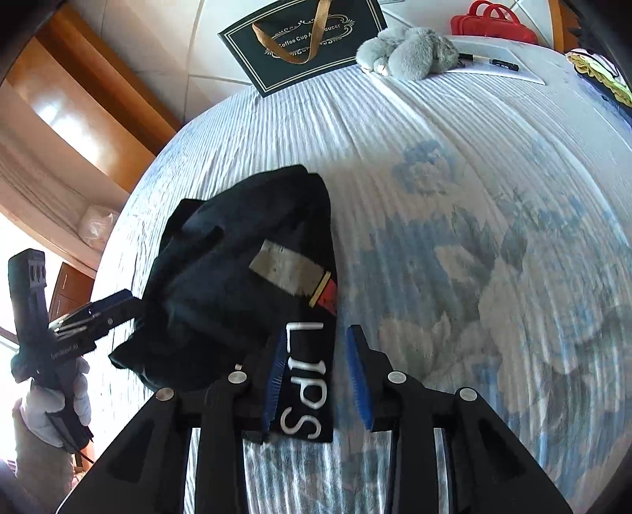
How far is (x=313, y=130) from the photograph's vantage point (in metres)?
0.267

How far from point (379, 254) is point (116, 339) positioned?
0.400m

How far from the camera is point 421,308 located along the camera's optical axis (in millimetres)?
141

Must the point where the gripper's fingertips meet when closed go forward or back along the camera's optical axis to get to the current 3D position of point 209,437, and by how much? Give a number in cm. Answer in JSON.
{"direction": "back", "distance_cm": 7.9}

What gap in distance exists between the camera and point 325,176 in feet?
0.733

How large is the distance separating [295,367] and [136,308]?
154 mm

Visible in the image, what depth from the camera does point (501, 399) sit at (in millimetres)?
96

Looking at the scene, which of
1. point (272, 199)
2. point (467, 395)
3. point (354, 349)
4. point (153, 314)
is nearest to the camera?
point (467, 395)

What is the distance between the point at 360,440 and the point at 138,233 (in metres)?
0.487

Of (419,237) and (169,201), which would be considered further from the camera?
(169,201)

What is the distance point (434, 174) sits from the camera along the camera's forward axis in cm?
17.6

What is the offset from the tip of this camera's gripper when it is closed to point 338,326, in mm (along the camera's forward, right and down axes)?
(28, 15, 1)

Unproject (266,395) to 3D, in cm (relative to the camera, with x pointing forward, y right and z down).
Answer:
(7.3, -1.6, 4.2)

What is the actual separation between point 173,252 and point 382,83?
1.135 feet

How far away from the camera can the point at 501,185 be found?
0.478ft

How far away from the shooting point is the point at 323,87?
31.8cm

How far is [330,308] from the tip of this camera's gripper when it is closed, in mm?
26

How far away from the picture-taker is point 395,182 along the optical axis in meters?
0.188

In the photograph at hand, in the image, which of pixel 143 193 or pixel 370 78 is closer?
pixel 370 78

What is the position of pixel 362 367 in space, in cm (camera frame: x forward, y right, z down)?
(8.5, 1.8, 3.7)

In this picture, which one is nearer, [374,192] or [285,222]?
[285,222]

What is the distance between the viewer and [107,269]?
0.408 metres

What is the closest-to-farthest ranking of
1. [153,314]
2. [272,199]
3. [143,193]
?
[272,199], [153,314], [143,193]

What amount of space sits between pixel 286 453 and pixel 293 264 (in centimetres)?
13.3

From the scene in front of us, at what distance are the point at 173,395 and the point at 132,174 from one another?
1.074 meters

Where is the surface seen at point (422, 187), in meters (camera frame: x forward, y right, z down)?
(0.175, 0.086, -0.065)

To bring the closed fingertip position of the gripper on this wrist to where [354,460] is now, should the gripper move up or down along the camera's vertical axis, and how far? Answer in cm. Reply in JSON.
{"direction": "down", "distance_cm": 8.4}
